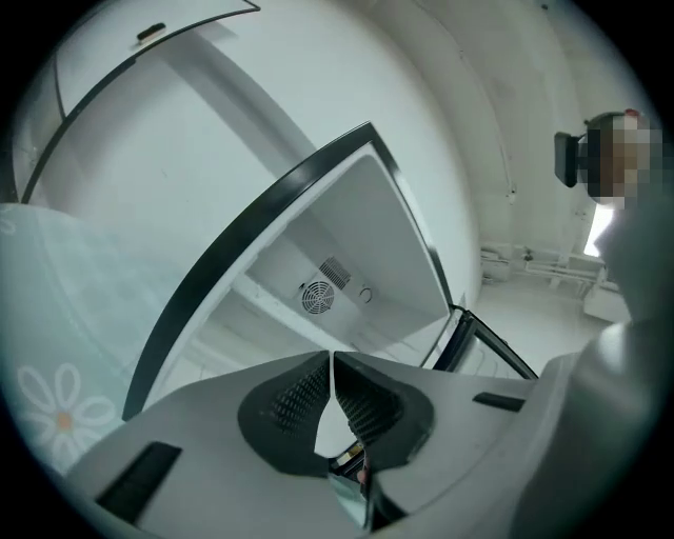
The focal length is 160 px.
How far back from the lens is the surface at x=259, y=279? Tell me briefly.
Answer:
Approximately 30.0 centimetres.
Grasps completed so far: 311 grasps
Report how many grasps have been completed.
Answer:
311 grasps
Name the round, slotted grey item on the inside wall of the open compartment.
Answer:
A round fan vent
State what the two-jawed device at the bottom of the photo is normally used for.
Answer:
It is used for grasping and holding objects.
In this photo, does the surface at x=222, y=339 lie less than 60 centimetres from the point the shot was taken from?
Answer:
yes
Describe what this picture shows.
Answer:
A fisheye view over a gripper's two jaws shows an open, pale-lined compartment with a dark rim, a light blue flowered cloth on the left, and a person with a blurred face on the right.
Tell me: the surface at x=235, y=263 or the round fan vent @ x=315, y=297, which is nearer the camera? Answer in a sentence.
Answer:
That's the surface at x=235, y=263.
